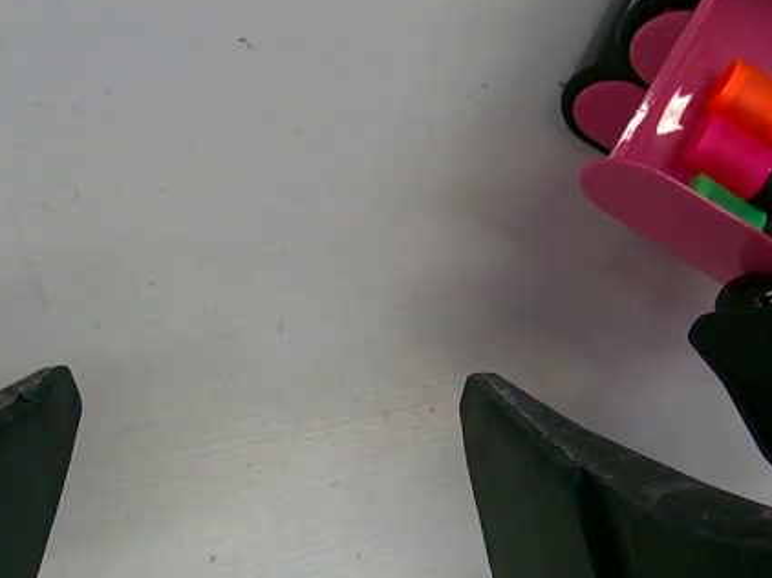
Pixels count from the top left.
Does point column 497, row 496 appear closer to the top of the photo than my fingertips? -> no
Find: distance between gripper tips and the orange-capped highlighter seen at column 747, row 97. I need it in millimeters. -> 272
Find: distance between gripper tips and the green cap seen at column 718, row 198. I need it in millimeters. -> 243
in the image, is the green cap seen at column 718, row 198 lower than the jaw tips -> no
